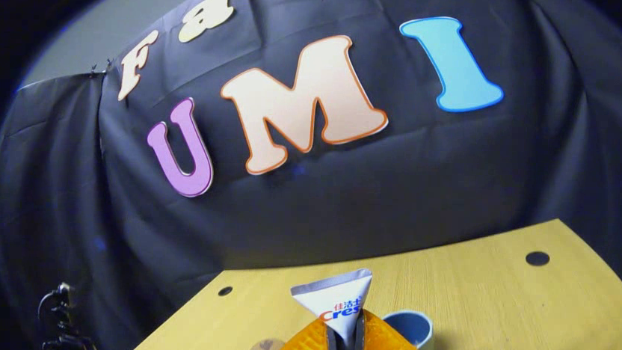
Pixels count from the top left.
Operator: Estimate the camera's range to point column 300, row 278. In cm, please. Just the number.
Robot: 59.2
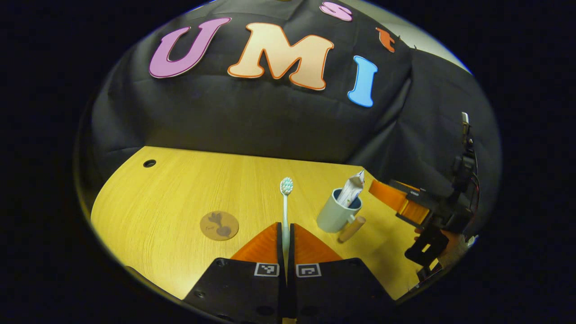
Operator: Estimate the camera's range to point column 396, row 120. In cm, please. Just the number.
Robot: 53.0
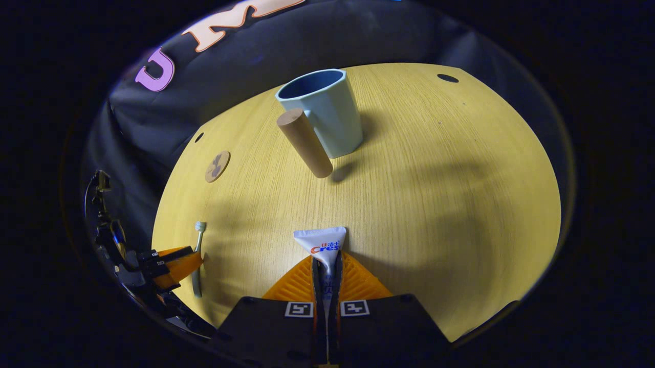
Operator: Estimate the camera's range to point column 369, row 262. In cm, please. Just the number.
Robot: 13.4
